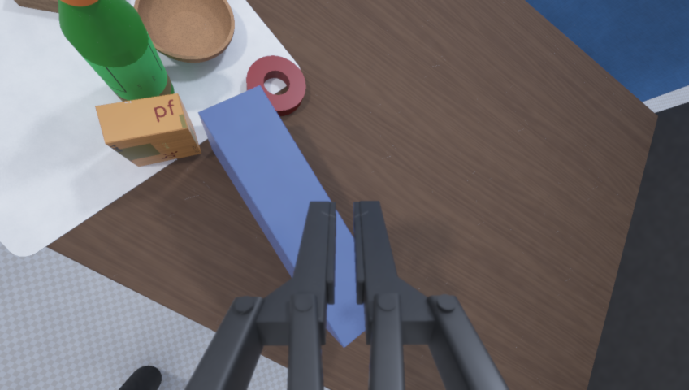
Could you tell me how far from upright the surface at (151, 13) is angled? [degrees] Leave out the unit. 45
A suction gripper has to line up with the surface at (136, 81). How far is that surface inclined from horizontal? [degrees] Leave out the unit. 90
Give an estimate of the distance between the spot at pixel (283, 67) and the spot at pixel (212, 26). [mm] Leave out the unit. 100
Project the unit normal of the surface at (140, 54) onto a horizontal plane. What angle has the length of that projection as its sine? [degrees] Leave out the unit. 90
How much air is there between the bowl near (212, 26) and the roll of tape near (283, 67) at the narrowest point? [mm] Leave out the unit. 32
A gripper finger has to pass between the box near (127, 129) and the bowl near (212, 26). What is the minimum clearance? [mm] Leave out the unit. 66
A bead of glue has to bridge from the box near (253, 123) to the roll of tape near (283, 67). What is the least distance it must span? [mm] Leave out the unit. 22
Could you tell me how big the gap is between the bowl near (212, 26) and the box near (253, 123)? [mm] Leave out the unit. 87
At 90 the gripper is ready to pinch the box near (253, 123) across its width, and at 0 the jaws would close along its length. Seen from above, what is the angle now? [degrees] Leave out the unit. 57
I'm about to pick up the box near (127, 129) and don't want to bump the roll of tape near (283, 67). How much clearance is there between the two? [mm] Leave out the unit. 74
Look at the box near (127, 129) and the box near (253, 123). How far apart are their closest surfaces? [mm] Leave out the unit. 13
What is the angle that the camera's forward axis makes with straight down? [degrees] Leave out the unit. 19
